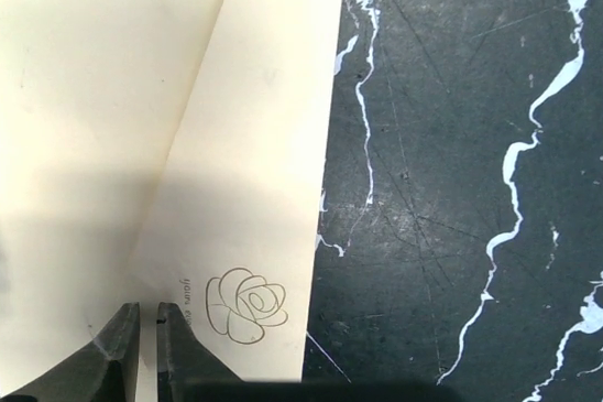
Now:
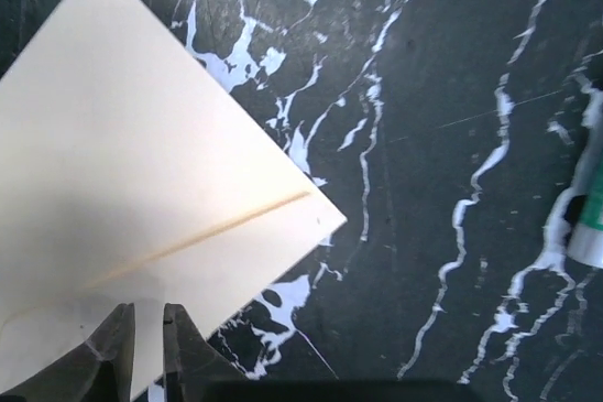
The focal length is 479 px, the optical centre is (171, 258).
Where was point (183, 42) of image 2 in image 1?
out of view
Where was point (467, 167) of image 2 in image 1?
[519, 95]
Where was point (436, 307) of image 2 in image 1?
[484, 295]
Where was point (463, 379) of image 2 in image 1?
[534, 395]
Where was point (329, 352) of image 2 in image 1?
[337, 350]
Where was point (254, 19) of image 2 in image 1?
out of view
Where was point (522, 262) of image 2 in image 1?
out of view
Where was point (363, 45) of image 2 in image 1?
out of view
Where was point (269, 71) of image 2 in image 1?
out of view
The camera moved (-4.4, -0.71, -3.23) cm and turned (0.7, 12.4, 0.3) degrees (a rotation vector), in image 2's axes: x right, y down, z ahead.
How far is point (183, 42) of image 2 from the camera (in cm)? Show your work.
Match in image 1: out of view, so can't triangulate
Estimated depth ≈ 14.2 cm
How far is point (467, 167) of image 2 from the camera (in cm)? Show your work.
Match in image 1: (519, 95)
Lens distortion: small
Corrected for the turn = (519, 95) rotated by (-0.7, -12.4, -0.3) degrees = (379, 119)
Parallax in x = 379 - 467 = -88 px
Pixels from centre = 379 - 171 = 208 px
Depth = (focal length · move right - pixels from centre · move ahead) / parallax = (479 · (-4.4) - 208 · (-3.23)) / (-88) = (-2107.6 - (-671.84)) / (-88) = -1435.76 / (-88) = 16.3 cm
